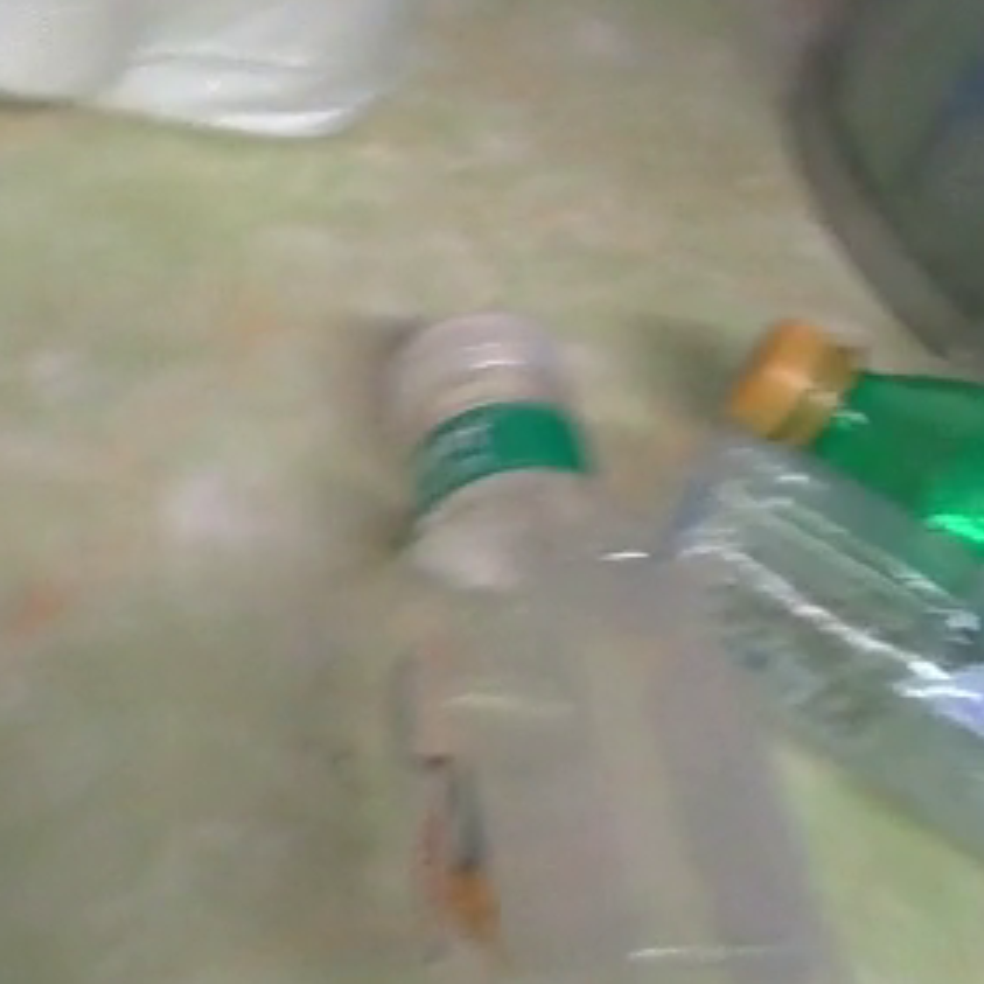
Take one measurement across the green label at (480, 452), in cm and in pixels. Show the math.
True size ≈ 3.4 cm
Edge pixels: (414, 470), (573, 428)
Apparent size = √((573 − 414)² + (470 − 428)²) = 164 px
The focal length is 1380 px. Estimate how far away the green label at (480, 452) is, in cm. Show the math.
Depth = focal length × true size / apparent size = 1380 × 3.4 / 164 = 28.6 cm
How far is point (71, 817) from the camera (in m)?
0.244
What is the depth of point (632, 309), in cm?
38.3
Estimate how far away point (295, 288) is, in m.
0.339
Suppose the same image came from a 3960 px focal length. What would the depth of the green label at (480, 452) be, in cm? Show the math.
Depth = focal length × true size / apparent size = 3960 × 3.4 / 164 = 82.1 cm
